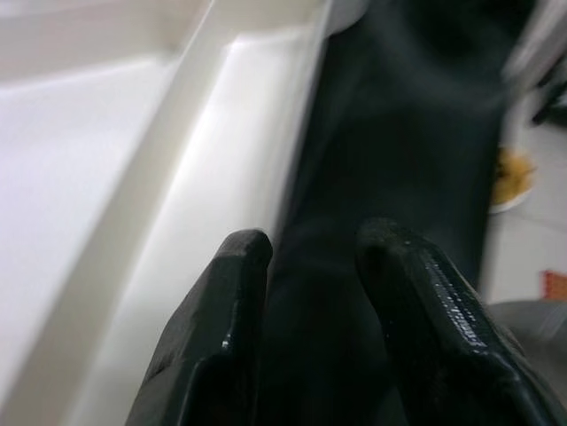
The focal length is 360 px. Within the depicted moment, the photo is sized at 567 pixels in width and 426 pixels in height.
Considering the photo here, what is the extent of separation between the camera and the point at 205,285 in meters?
0.06

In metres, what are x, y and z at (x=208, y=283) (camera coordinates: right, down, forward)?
(-0.014, 0.013, 0.064)

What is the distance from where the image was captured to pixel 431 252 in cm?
7.1

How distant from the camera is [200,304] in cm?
6.0

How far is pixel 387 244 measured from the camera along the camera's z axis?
7.5cm

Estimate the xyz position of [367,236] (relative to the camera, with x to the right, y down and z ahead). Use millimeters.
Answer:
(18, 6, 82)

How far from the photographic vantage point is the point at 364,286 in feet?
0.35

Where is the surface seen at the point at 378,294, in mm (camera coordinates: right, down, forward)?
(20, 19, 80)

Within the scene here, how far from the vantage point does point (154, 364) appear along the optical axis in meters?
0.07

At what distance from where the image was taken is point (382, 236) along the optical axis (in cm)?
7.8

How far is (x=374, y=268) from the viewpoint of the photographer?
8.0cm

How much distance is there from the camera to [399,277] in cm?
7.2
